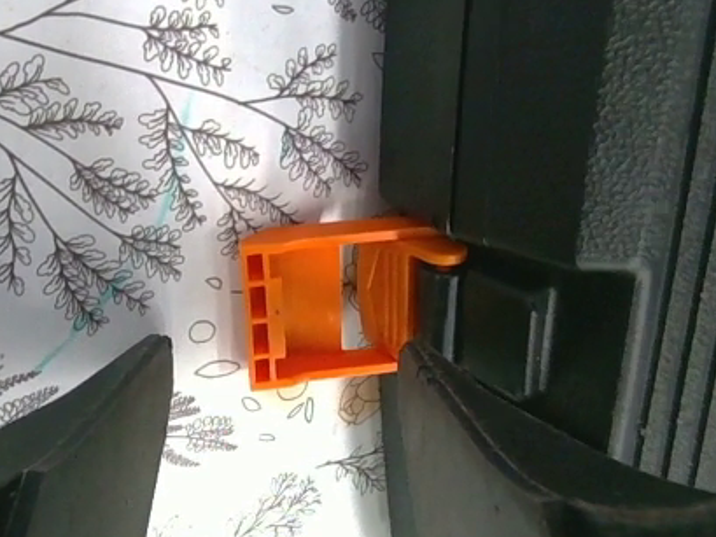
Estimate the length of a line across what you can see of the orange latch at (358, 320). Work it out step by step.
True size ≈ 3.7 cm
Edges: (349, 221), (363, 375)
Size in pixels = √((363 - 349)² + (375 - 221)²) = 155 px
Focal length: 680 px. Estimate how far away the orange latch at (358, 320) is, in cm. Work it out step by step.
Distance = focal length · true size / size in pixels = 680 · 3.7 / 155 = 16.2 cm
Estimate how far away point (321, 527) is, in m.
0.196
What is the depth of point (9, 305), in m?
0.130
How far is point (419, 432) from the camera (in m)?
0.125
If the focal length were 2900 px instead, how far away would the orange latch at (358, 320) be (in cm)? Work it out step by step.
Distance = focal length · true size / size in pixels = 2900 · 3.7 / 155 = 69.2 cm
